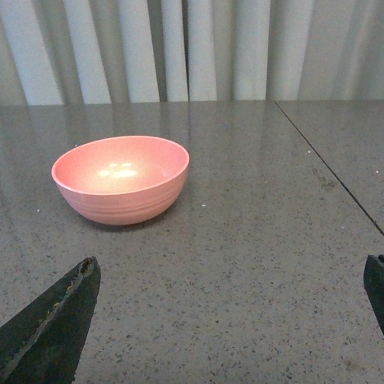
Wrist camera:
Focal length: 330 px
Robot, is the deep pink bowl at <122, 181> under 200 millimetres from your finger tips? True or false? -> False
